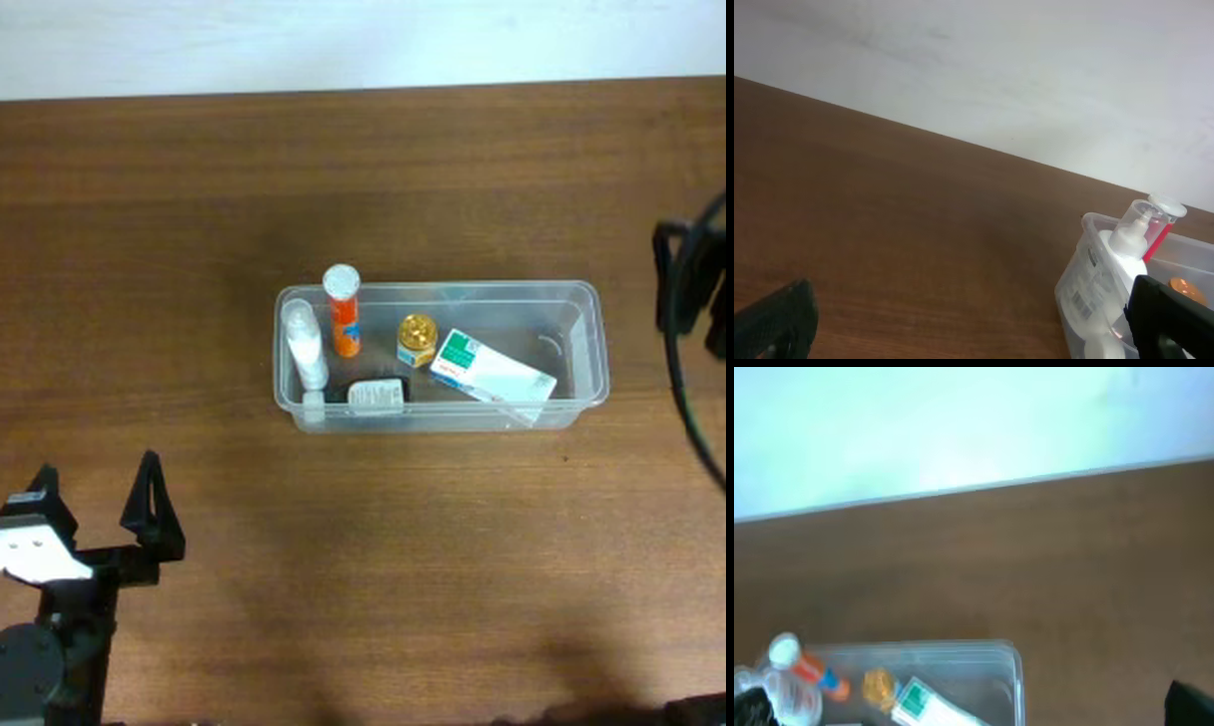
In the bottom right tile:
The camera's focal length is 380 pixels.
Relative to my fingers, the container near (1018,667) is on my right.
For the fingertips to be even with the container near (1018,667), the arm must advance 27.1 cm.
